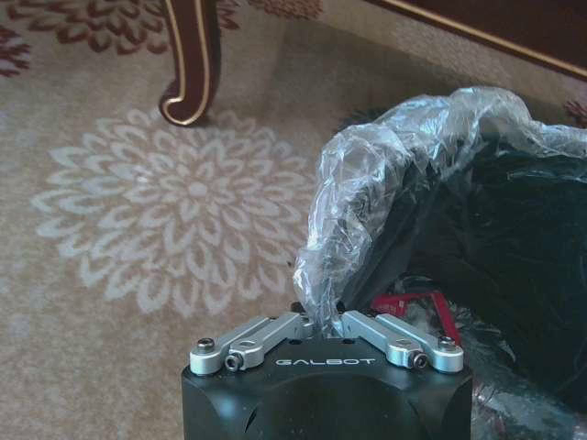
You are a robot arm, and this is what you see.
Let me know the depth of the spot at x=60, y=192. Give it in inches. 21.0 inches
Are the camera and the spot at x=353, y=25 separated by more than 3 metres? No
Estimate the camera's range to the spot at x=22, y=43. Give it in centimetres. 69.5 centimetres
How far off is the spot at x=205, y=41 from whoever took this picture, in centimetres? 55.9 centimetres
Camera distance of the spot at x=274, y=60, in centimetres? 90.8 centimetres
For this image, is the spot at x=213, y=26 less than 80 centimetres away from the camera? Yes
